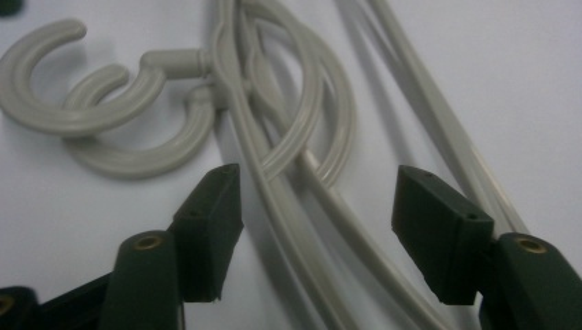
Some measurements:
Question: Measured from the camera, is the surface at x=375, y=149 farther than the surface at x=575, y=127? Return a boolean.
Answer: false

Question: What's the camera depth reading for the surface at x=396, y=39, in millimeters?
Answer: 201

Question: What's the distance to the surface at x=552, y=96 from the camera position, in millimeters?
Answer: 211

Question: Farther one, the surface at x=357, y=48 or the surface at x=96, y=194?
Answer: surface at x=357, y=48

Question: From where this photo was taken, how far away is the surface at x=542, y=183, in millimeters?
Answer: 174

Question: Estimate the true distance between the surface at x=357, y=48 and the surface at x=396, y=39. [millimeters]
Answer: 30

